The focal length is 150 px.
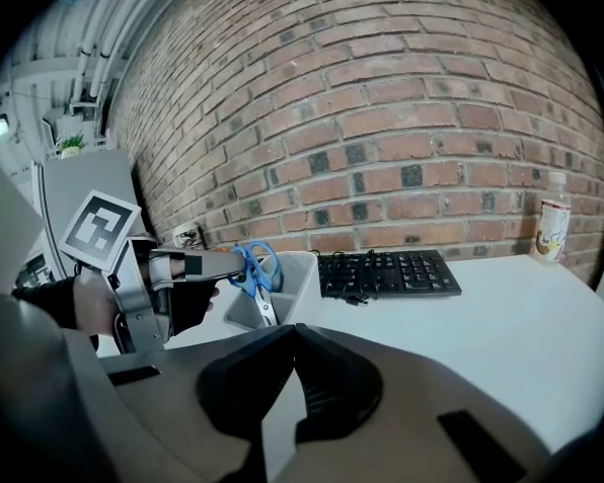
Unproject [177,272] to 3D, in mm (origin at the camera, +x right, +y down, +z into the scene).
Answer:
(-118, 29, 119)

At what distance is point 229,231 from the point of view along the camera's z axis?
1.504 ft

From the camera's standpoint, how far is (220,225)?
0.47 m

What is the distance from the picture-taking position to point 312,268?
0.18 meters

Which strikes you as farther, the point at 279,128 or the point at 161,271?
the point at 279,128

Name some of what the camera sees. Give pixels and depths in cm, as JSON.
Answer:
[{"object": "blades", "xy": [266, 308], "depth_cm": 17.4}, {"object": "container", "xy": [293, 283], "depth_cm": 23.2}]

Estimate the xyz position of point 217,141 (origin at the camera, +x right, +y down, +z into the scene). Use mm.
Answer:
(-236, -288, 359)

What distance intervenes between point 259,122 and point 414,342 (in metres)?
0.49

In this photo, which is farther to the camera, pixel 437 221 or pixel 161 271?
pixel 437 221

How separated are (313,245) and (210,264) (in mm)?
260

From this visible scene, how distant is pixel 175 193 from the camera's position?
50.3 cm

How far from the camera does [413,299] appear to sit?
187 mm

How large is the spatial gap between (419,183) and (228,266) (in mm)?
346

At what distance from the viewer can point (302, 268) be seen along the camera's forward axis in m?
0.22

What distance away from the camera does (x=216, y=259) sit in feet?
0.48

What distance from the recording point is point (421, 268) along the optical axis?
0.21m

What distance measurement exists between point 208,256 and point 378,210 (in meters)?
0.30

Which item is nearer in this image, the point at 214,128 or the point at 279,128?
the point at 279,128
